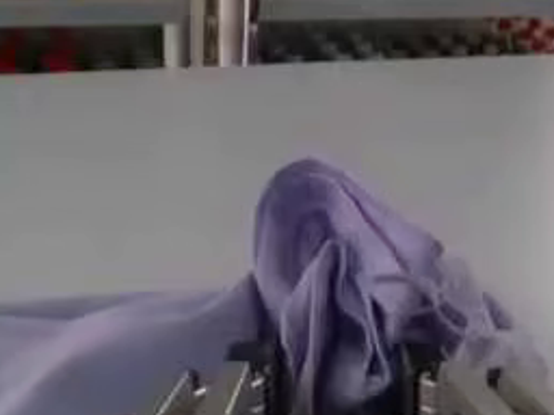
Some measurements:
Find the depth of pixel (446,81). 61.4 cm or so.
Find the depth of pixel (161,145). 47.1 cm or so.
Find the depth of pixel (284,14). 111.7 cm or so.
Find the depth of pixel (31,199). 40.3 cm or so.
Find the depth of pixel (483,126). 53.5 cm or so.
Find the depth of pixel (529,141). 51.6 cm or so.
